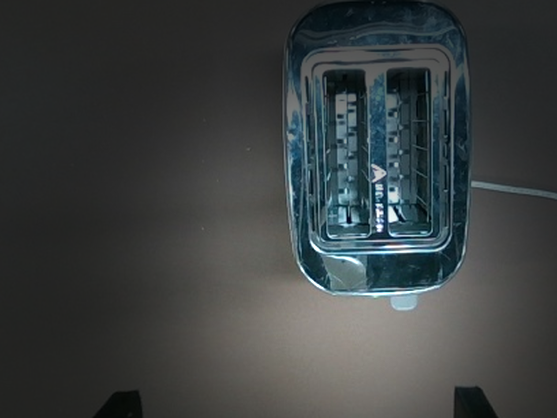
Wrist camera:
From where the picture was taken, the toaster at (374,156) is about 43.6 centimeters away.
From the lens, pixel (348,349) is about 65.0 centimeters away.
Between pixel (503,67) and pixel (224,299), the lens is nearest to pixel (503,67).
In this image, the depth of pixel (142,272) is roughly 66.3 centimeters.
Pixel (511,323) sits 62.0 centimeters from the camera.
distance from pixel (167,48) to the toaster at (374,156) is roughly 30.3 centimeters
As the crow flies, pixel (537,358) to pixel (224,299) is 39.3 centimeters.
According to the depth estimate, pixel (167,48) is 61.1 centimeters from the camera.
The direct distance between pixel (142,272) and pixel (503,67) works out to 48.7 centimeters.
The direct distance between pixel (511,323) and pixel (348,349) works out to 20.2 centimeters.
